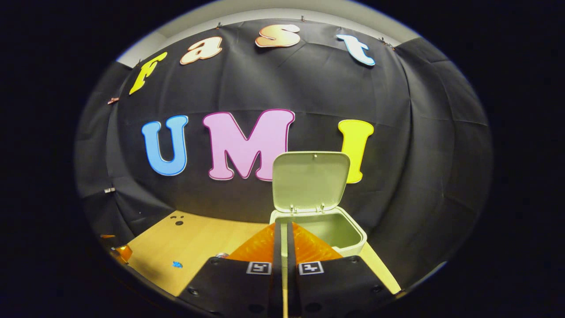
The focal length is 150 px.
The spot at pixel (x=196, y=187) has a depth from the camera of 0.58 metres.
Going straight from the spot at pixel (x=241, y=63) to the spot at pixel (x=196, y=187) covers 0.65 metres.
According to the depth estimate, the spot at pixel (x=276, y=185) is 0.35 metres from the camera.
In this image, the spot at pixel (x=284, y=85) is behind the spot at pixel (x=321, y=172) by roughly 0.09 metres.
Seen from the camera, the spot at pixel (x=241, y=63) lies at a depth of 0.40 metres.
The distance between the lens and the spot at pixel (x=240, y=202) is 0.63 metres.
